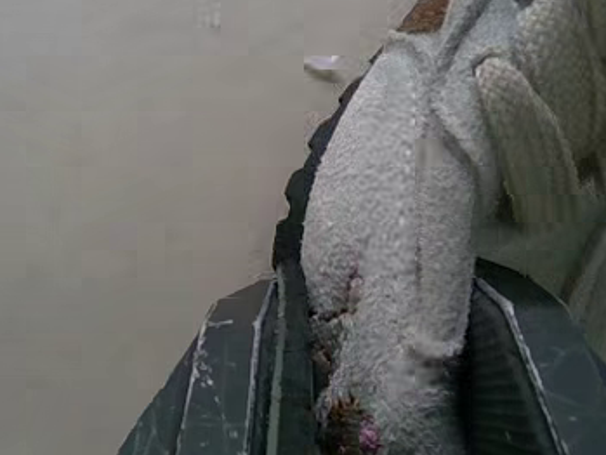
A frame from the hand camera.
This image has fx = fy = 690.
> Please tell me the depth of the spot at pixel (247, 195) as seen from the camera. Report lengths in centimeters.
about 12.2 centimeters
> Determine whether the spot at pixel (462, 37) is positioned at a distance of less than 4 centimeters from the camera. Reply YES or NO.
NO
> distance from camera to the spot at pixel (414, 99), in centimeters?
about 8.8 centimeters
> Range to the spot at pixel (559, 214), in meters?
about 0.091 meters
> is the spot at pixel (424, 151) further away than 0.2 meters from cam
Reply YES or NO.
NO
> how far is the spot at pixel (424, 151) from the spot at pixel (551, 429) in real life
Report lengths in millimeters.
about 37 millimeters
